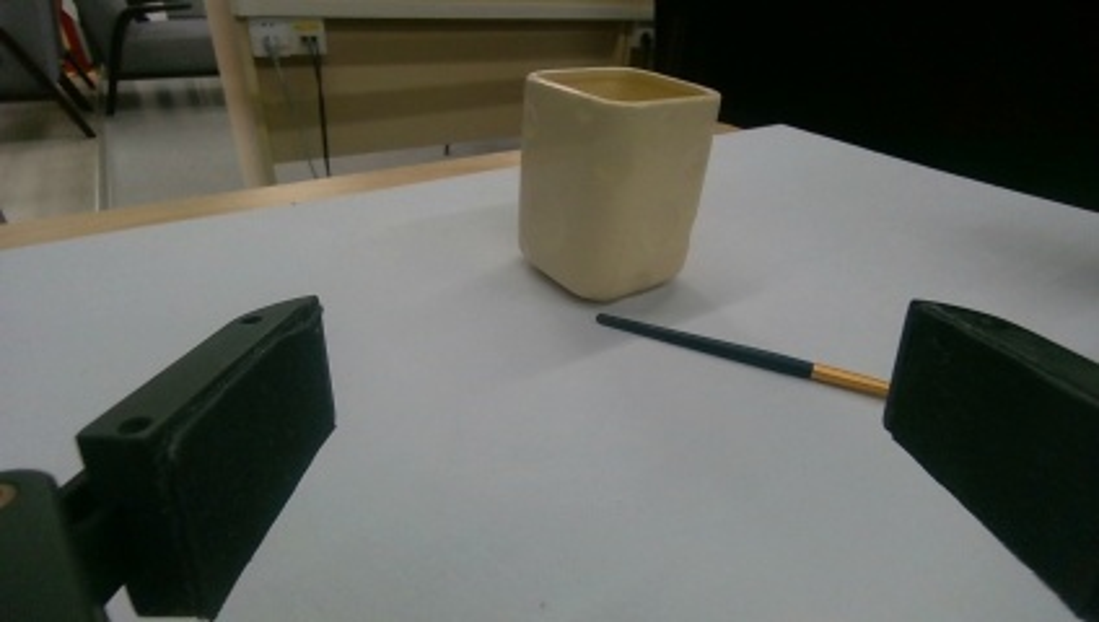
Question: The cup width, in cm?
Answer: Just about 9.8 cm.

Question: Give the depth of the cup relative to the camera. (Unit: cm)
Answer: 25.9 cm or so.

